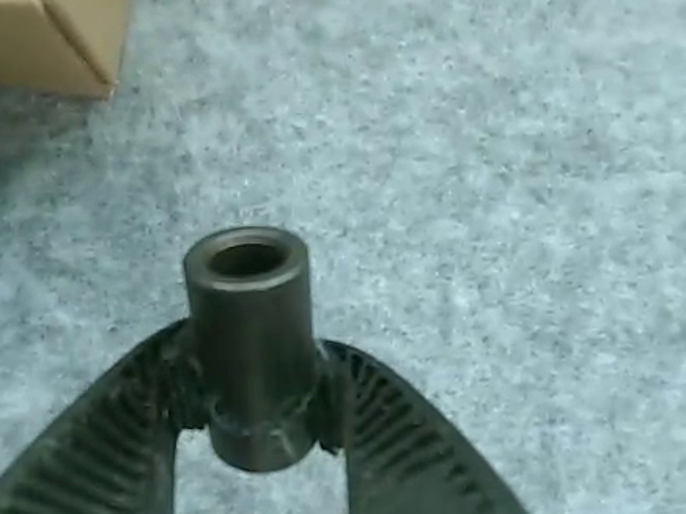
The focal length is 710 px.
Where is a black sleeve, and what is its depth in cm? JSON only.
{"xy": [246, 324], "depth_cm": 10.1}
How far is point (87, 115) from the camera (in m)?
0.175
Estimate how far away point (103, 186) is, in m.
0.172
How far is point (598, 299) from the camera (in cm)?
16.8
